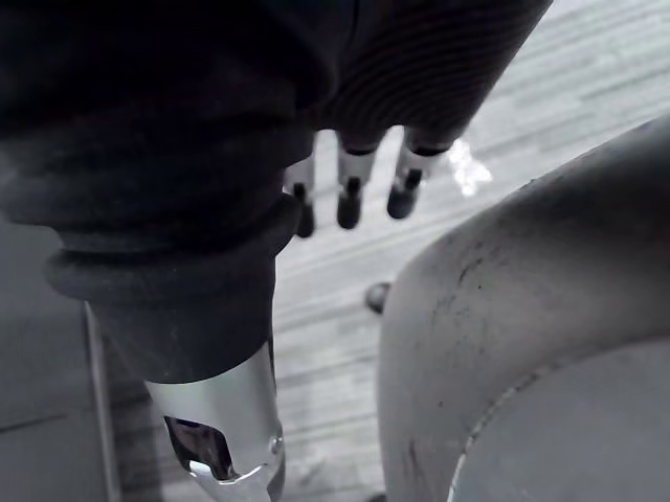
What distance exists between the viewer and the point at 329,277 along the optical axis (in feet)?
1.825

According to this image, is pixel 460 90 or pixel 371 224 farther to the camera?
pixel 371 224

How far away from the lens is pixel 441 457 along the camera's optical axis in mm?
96

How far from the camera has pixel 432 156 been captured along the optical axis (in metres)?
0.126

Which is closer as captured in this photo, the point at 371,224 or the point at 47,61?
the point at 47,61

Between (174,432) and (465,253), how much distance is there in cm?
11.2

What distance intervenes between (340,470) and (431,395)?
0.506 metres

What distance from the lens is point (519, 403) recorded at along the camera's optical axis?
11.0cm

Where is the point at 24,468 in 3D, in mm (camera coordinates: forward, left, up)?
(373, 366, -249)

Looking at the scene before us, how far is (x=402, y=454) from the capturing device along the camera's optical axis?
0.108m

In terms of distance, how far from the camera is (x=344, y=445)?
20.42 inches

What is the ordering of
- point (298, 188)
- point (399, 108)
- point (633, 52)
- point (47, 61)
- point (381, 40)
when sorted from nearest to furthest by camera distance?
point (47, 61), point (381, 40), point (399, 108), point (298, 188), point (633, 52)

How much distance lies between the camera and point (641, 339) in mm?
76

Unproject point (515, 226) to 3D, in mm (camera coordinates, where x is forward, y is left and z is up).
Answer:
(104, -62, 12)

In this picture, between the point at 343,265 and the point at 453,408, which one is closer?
the point at 453,408

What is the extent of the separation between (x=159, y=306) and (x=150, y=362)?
0.020m

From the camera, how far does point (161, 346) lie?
0.074 m

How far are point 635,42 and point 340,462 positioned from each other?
831mm

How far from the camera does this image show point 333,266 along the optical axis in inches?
21.93

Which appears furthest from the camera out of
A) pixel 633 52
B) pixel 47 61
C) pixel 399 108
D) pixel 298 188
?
pixel 633 52

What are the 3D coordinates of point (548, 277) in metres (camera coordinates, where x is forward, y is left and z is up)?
(0.091, -0.064, -0.004)

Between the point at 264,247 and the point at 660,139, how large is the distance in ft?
0.365

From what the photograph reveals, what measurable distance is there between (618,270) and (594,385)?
0.051 m
